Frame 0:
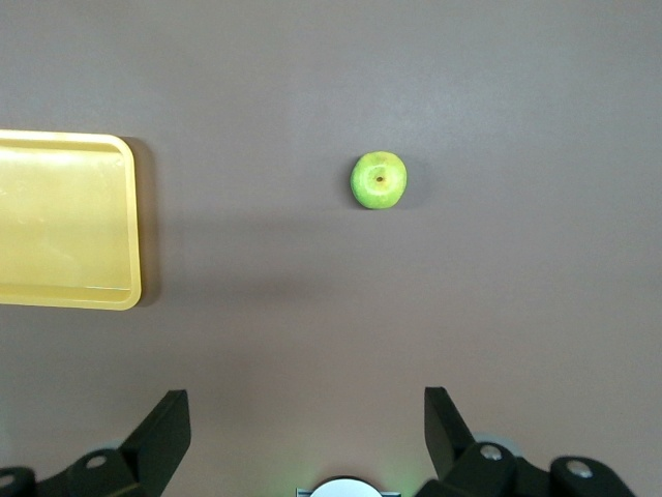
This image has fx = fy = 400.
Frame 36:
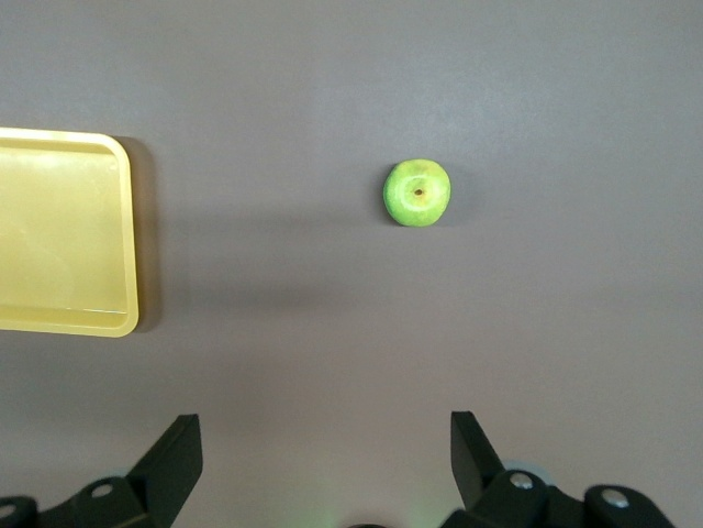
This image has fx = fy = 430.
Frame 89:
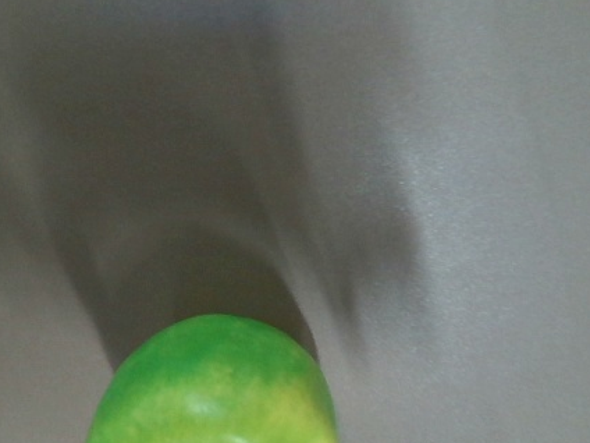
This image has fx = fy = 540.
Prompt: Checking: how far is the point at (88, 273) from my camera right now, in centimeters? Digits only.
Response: 19.4

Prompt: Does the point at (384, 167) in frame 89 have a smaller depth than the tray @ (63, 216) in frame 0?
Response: Yes.

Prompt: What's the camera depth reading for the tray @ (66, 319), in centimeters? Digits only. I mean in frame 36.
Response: 57.1

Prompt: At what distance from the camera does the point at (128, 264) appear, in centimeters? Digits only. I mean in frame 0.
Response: 62.5

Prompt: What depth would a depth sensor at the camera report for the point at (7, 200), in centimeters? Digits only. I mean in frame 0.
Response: 60.8

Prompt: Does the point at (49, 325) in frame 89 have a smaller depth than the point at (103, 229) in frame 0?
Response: Yes.

